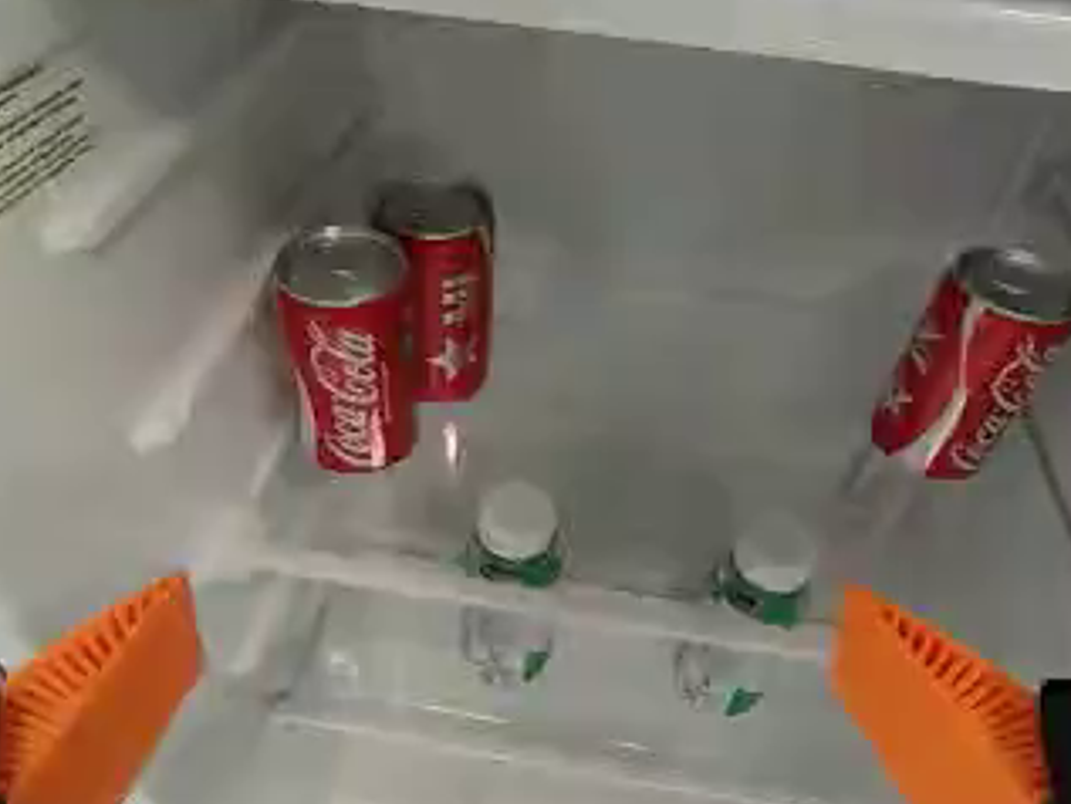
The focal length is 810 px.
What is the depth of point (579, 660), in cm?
51.0
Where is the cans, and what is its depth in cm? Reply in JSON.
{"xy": [349, 390], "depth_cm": 34.3}
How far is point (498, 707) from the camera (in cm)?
49.8
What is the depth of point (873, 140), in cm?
44.9
